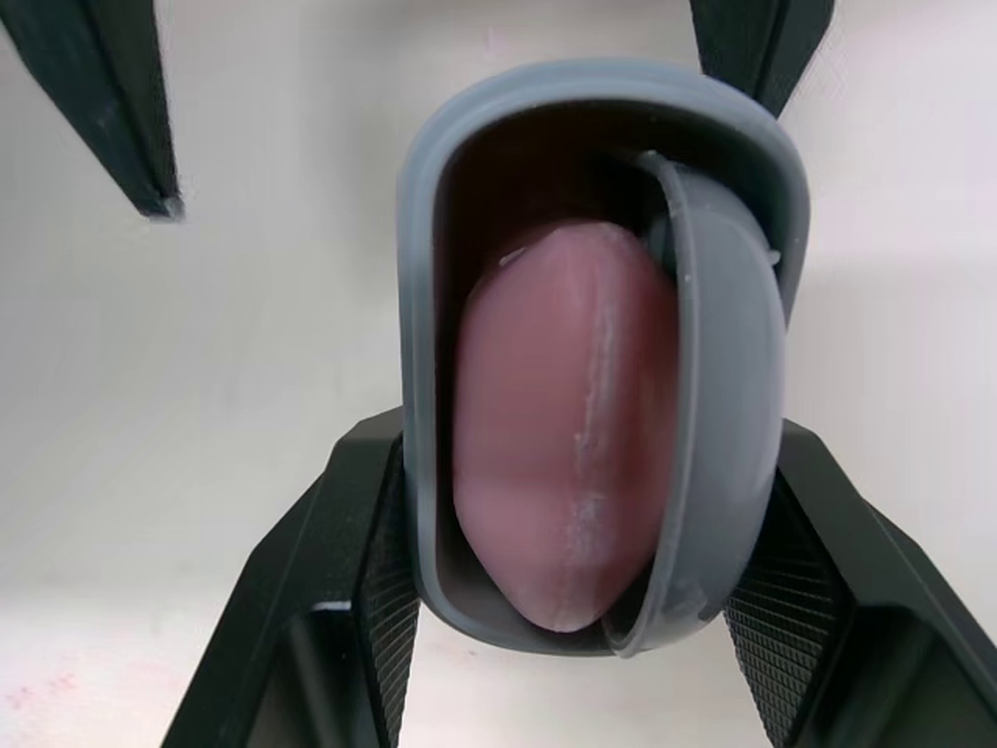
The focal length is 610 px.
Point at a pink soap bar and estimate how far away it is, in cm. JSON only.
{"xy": [563, 421], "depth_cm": 5.7}
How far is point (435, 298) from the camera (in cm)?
6.1
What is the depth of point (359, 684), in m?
0.061
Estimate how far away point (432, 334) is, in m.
0.061
